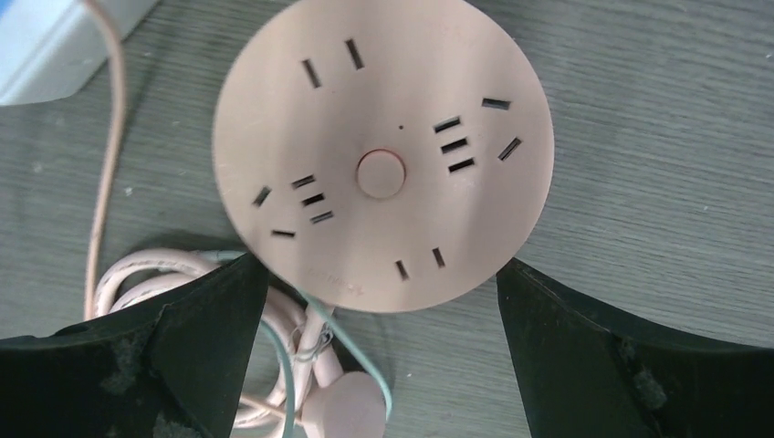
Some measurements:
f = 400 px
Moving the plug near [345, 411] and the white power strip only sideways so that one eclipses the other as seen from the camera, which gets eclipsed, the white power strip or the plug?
the plug
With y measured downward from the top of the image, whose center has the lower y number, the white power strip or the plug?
the white power strip
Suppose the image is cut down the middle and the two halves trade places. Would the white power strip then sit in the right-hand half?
yes
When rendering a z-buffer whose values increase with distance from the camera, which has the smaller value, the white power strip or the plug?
the white power strip
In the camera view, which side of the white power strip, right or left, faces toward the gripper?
right
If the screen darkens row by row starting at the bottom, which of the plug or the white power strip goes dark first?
the plug
